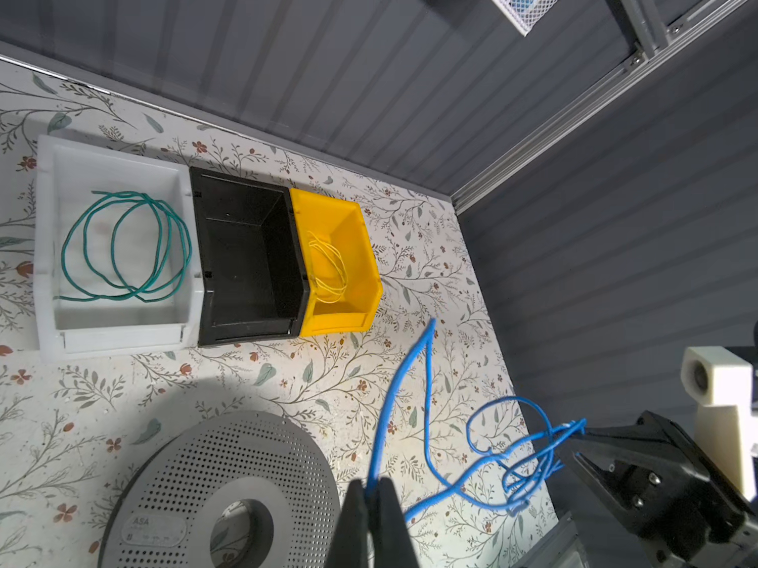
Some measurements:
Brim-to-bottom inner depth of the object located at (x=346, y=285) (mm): 73
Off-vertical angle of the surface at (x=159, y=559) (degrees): 88
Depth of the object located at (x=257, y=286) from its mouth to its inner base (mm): 76
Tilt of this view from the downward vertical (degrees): 48
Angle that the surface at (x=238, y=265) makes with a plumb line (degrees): 89
